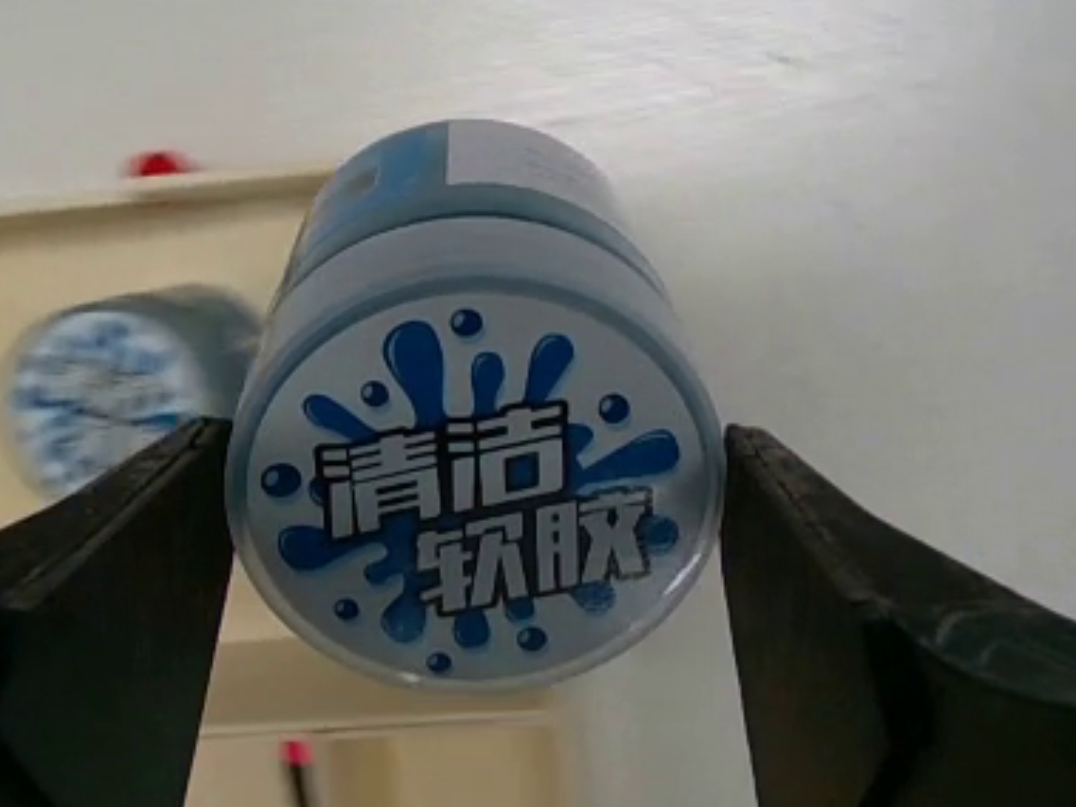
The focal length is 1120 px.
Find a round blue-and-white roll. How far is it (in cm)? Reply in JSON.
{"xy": [478, 441], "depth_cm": 13.9}
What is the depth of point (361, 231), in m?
0.15
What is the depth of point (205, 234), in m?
0.39
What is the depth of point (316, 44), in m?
0.38
